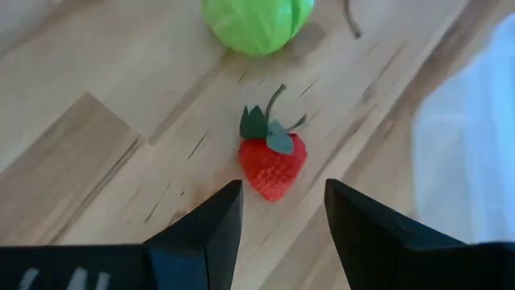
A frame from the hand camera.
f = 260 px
[request] Distance and direction, both horizontal and vertical, from the gripper's aim to the strawberry seen at (273, 161)? Reply in plain English.
[reply] To line the gripper up with the strawberry seen at (273, 161), it should move 4 mm to the left and 5 mm up.
[request] Check the distance from my fingertips to the round green fruit seen at (256, 19). Reply in plain English.
[reply] The distance from the fingertips to the round green fruit seen at (256, 19) is 75 mm.
[request] Forward gap along the gripper's pointing direction between gripper tips and the strawberry seen at (273, 161)? Reply in plain English.
[reply] Moving straight along its axis, the tool tip reaches the level of the strawberry seen at (273, 161) after 18 mm.
